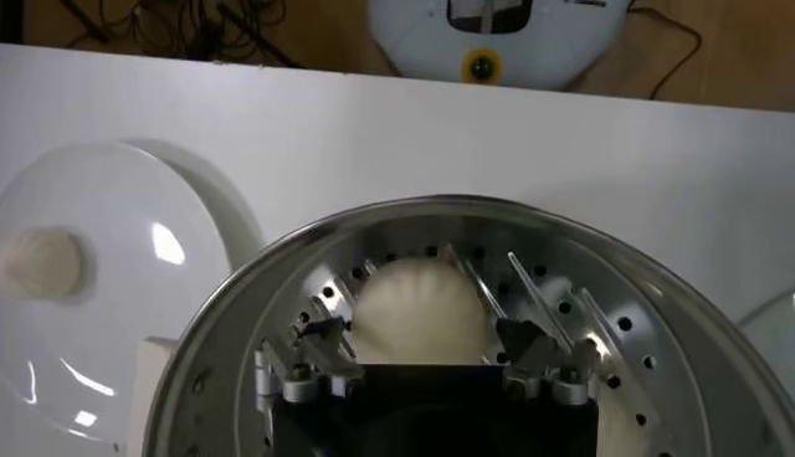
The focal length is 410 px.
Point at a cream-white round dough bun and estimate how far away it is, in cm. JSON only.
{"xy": [40, 256], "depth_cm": 43.2}
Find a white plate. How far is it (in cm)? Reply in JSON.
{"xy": [97, 189], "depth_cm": 43.6}
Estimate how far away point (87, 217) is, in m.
0.445
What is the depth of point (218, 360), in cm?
22.5
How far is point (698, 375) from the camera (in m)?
0.206
